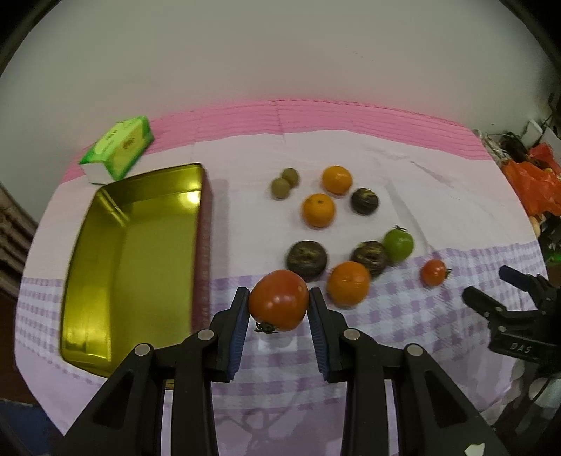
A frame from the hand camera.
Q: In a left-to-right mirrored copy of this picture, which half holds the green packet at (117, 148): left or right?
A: right
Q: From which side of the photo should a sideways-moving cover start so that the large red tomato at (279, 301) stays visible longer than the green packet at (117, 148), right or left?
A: left
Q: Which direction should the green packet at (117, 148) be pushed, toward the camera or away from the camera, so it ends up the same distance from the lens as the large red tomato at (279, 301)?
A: toward the camera
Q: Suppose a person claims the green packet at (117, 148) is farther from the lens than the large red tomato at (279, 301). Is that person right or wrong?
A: right
